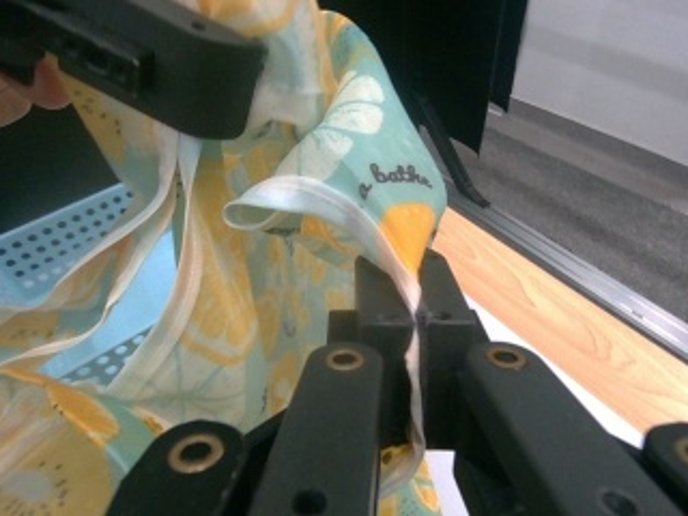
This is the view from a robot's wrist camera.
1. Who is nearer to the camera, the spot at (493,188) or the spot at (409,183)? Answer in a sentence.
Of the two, the spot at (493,188) and the spot at (409,183), the one nearest the camera is the spot at (409,183).
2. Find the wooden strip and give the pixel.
(588,355)
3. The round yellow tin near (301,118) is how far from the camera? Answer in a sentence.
I can't spot any round yellow tin.
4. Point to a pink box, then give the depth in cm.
I can't see the pink box here.
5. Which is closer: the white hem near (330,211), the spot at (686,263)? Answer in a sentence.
Of the white hem near (330,211) and the spot at (686,263), the lower depth value goes to the white hem near (330,211).
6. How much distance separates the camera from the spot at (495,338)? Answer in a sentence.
From the viewpoint of this photo, the spot at (495,338) is 41.7 cm away.
